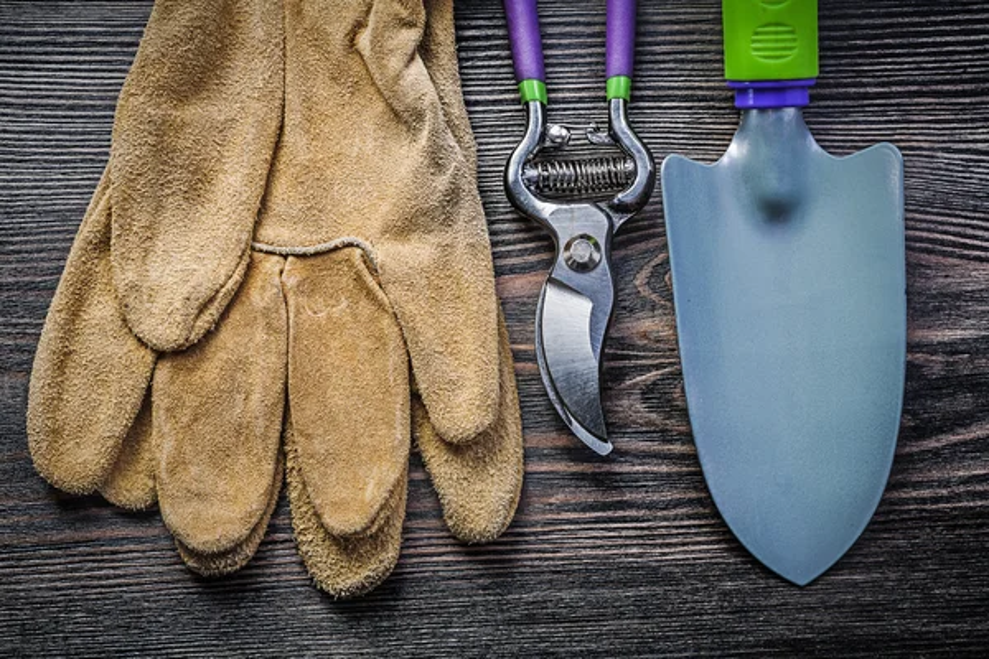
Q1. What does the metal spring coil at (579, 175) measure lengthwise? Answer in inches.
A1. 1.5 in.

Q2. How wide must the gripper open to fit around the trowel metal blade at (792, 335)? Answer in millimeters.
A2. 74 mm.

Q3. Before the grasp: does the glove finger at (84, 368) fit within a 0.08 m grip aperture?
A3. Yes.

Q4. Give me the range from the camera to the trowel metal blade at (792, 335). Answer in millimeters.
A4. 515 mm.

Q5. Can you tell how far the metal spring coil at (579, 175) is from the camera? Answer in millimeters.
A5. 518 mm.

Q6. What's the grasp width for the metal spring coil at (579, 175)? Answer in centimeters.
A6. 1.0 cm.

